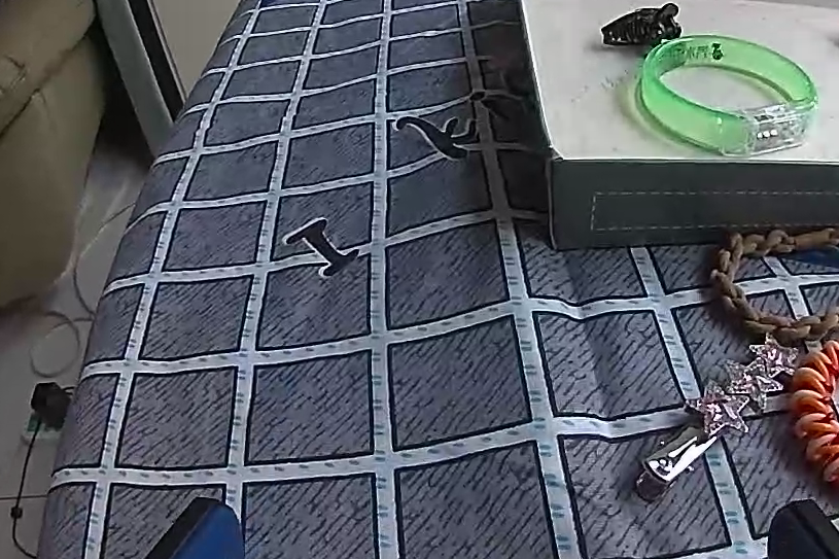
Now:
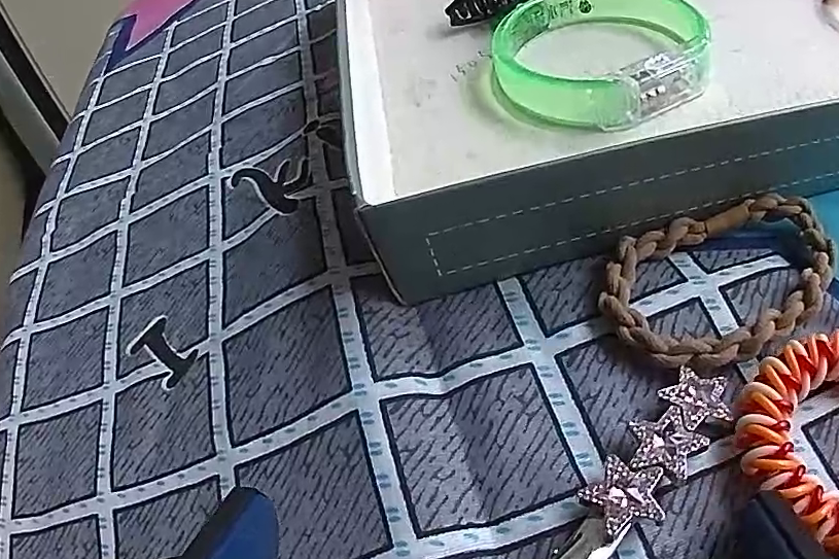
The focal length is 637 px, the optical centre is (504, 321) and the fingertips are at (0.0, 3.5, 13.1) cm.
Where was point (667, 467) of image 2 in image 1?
[752, 397]
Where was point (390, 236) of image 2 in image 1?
[566, 188]
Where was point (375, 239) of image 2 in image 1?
[554, 187]
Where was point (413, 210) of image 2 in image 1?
[590, 171]
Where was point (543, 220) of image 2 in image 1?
[678, 206]
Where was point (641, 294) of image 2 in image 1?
[741, 278]
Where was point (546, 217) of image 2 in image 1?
[681, 204]
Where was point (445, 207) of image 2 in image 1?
[614, 175]
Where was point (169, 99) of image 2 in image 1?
[329, 44]
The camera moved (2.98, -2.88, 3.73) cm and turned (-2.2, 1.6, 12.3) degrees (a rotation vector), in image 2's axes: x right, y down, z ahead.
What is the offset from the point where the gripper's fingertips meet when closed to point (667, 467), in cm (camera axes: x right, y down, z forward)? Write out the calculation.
Same point in image 1: (752, 397)
Lens distortion: small
With the camera's turn undone = (752, 397) rotated by (2.2, -1.6, -12.3) degrees = (739, 320)
Parallax in y = 320 - 467 = -147 px
Pixels from centre = 320 - 321 = -1 px
Depth = (focal length * move down - pixels from centre * move ahead) / parallax = (637 * (-2.88) - (-1) * 3.73) / (-147) = (-1834.56 - (-3.73)) / (-147) = -1830.83 / (-147) = 12.5 cm
Right of the camera ≈ 3.3 cm
Down from the camera ≈ 3.0 cm
Offset = (right, down, depth) - fingertips = (3.3, 3.0, 12.5) - (0.0, 3.5, 13.1) = (3.3, -0.5, -0.6) cm
Would the fingertips close on that exact spot? maybe
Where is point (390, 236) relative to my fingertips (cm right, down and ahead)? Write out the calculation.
Same point in image 1: (566, 188)
Lens distortion: small
With the camera's turn undone = (566, 188) rotated by (2.2, -1.6, -12.3) degrees = (516, 154)
Parallax in x = 516 - 390 = 126 px
Pixels from centre = 516 - 504 = 12 px
Depth = (focal length * move right - pixels from centre * move ahead) / parallax = (637 * 2.98 - 12 * 3.73) / 126 = (1898.26 - 44.76) / 126 = 1853.5 / 126 = 14.7 cm
Right of the camera = (x - centre x) * depth / focal length = (390 - 504) * 14.7 / 637 = -2.6 cm
Down from the camera = (y - centre y) * depth / focal length = (236 - 321) * 14.7 / 637 = -2.0 cm
Offset = (right, down, depth) - fingertips = (-2.6, -2.0, 14.7) - (0.0, 3.5, 13.1) = (-2.6, -5.5, 1.6) cm
Would the fingertips close on that exact spot? no
